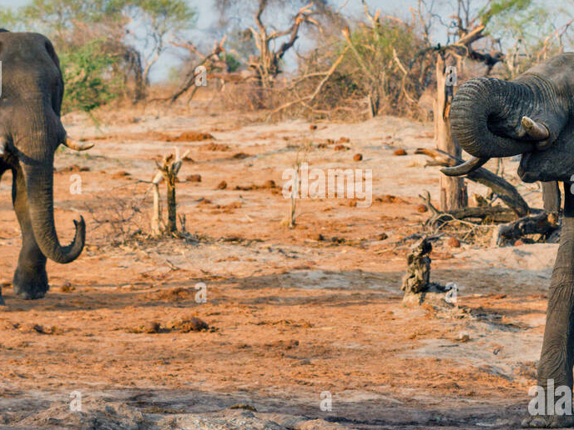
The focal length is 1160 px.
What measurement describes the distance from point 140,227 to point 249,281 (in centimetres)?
266

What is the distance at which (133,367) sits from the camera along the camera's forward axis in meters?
8.79

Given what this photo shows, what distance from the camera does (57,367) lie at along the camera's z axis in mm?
8704

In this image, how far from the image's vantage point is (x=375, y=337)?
10088mm

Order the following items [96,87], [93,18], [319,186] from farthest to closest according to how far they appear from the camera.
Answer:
[93,18] → [96,87] → [319,186]

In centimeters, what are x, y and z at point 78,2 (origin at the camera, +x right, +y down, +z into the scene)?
(-786, -806, 4411)

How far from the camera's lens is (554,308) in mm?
6529

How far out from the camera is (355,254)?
1447cm

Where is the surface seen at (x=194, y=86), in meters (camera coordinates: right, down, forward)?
(-2.78, -3.89, 35.12)

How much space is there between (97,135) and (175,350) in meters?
20.0

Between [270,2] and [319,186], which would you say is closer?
[319,186]

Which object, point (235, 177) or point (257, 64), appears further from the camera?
point (257, 64)

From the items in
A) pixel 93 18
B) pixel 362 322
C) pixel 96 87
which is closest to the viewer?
pixel 362 322

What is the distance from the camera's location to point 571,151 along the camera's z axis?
6060mm

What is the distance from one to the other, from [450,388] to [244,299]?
4.18 metres

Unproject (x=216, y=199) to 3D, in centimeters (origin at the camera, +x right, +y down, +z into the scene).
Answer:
(-115, -25, 1894)

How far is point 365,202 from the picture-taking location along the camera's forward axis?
18501 mm

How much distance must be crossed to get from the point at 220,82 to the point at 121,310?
24769mm

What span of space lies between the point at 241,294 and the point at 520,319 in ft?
10.4

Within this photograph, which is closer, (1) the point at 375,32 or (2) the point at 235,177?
(2) the point at 235,177

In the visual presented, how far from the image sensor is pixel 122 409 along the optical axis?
669cm

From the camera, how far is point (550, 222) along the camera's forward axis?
13549 millimetres

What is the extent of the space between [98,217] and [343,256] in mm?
4971
